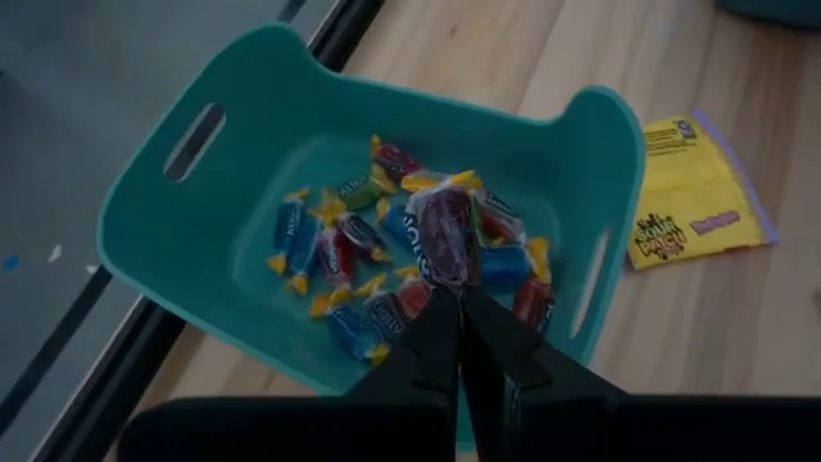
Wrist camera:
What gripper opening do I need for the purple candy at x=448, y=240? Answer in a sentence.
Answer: To fit around the purple candy at x=448, y=240, the fingers should spread 1.7 centimeters.
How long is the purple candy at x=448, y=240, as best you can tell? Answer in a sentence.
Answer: Taking its longest dimension, the purple candy at x=448, y=240 measures about 2.7 centimeters.
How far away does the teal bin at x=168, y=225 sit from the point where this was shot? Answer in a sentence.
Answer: The teal bin at x=168, y=225 sits 20.1 centimeters from the camera.
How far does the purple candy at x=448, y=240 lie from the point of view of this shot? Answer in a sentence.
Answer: The distance between the lens and the purple candy at x=448, y=240 is 10.5 centimeters.
